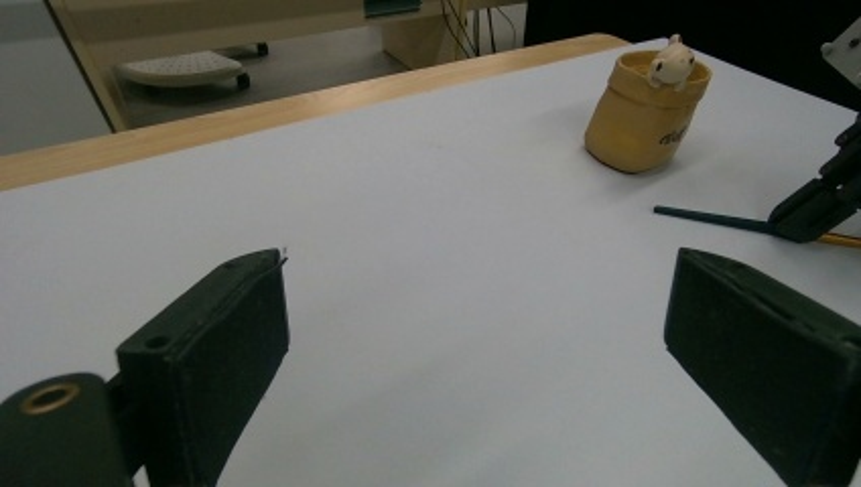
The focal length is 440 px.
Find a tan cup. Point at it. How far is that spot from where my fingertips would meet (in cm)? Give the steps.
Where the fingertips would meet: at (468, 272), depth ≈ 11.4 cm
Tan cup: at (644, 114), depth ≈ 33.5 cm
Forward = object depth - fingertip depth = 33.5 - 11.4 = 22.1 cm
Right of the fingertips ≈ 15.3 cm
Down from the fingertips ≈ -10.6 cm
Total distance = √(forward² + right² + down²) = √(22.1² + 15.3² + (-10.6)²) = 28.9 cm
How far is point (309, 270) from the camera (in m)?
0.272
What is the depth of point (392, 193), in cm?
33.3
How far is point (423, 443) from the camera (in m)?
0.199
